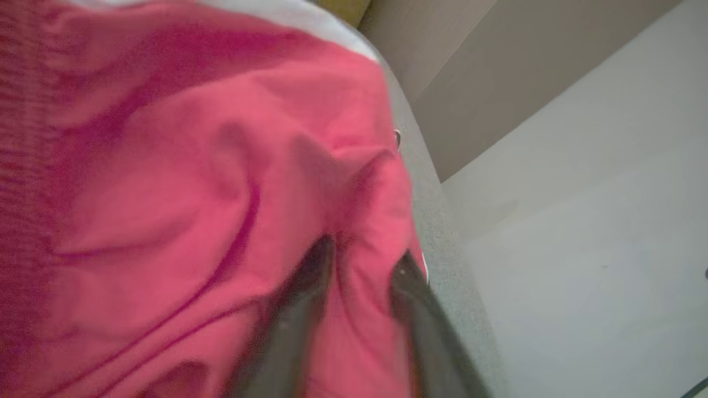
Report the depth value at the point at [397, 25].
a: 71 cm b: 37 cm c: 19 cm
b
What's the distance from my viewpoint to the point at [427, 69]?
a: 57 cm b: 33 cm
b
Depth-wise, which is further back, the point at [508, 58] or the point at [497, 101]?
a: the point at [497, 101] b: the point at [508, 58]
a
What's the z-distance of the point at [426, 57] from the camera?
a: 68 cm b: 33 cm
b
